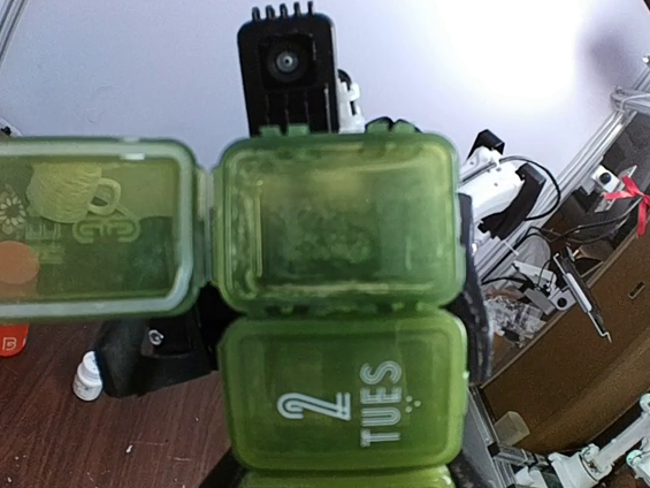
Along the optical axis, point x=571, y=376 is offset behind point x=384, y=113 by 64.0 inches.
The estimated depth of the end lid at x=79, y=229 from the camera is 2.1 inches.
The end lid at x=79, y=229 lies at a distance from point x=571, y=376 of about 115.9 inches.
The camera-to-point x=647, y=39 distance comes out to 20.8 inches.
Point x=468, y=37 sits 21.4 inches from the camera.
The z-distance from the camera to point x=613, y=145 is 23.9 inches.
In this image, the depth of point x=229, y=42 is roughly 21.1 inches.
